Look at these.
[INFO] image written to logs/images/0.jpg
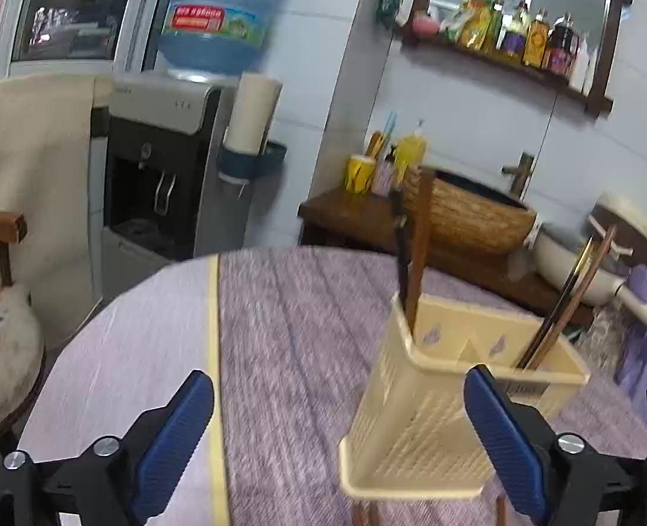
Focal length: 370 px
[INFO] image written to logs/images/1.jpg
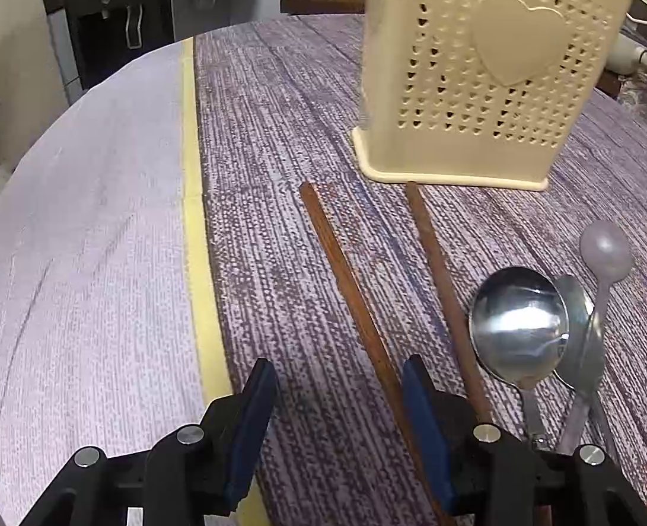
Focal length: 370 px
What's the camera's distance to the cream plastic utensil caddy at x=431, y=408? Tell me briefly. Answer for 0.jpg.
That's 7.6 inches.

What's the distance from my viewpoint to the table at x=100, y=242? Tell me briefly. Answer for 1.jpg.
It's 6.6 inches away.

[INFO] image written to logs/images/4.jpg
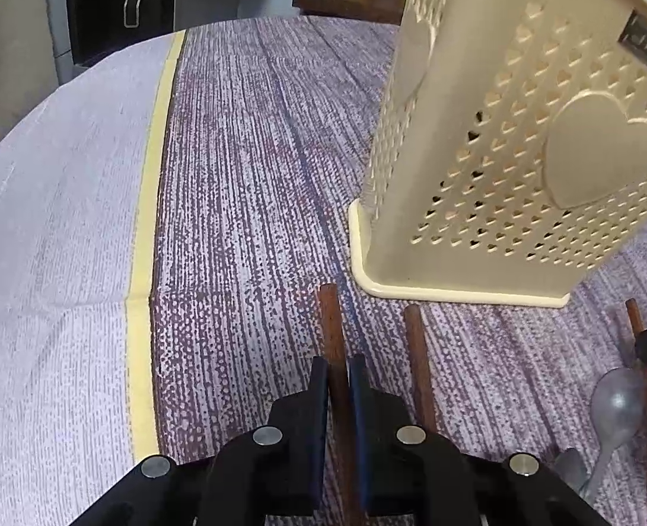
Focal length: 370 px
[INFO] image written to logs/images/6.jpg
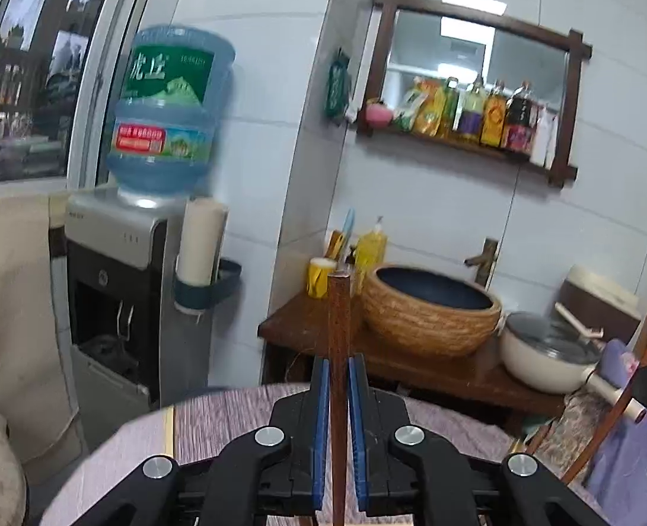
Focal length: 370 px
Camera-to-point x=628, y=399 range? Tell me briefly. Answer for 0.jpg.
That's 16.4 inches.

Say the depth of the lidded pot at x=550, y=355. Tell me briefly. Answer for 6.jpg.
Looks like 27.0 inches.

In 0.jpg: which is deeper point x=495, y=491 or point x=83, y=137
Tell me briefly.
Point x=83, y=137, by depth.

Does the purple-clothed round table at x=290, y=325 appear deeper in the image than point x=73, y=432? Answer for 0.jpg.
Yes

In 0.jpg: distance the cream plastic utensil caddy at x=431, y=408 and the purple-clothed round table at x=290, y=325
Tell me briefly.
I'd say 10.2 inches.

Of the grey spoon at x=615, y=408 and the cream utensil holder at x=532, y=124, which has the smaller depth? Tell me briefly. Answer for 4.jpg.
I'd say the cream utensil holder.

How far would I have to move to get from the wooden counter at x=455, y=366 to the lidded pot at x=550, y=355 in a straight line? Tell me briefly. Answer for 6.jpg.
Looks like 9.3 inches.

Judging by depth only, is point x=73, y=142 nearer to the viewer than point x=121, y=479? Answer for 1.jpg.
No

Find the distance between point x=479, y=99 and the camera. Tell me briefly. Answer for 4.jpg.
The depth is 3.4 inches.

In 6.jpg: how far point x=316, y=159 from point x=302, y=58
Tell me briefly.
They're about 11.6 inches apart.

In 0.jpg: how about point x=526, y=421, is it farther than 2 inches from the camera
Yes

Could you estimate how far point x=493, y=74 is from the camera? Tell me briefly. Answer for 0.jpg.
39.1 inches from the camera.

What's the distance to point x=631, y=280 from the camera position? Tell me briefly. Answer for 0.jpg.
Its depth is about 27.3 inches.

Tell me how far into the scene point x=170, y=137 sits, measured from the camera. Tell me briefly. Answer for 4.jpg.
Somewhere near 8.4 inches.

